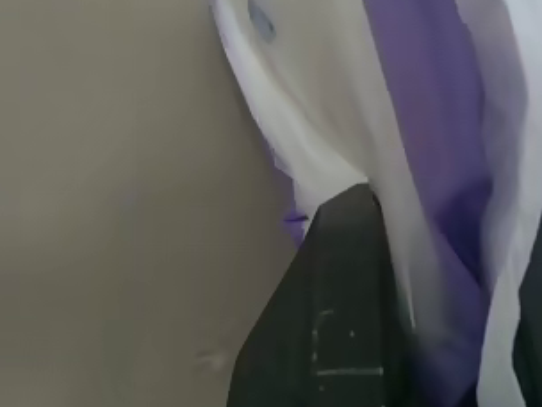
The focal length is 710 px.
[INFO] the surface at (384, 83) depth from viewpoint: 0.078 meters.
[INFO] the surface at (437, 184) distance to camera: 0.073 meters.
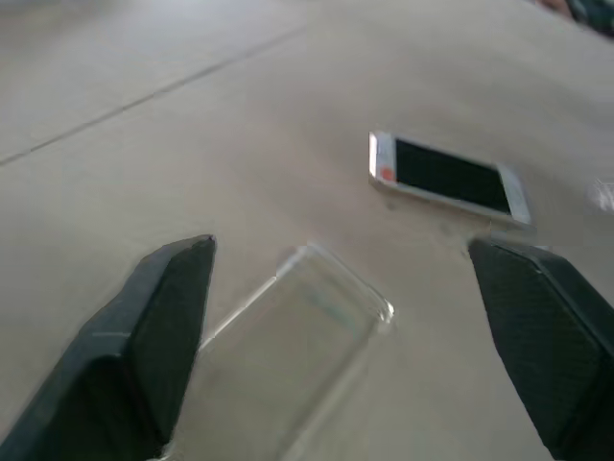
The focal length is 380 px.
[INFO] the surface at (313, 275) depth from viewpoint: 0.206 meters.
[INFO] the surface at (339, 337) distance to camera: 0.187 meters.
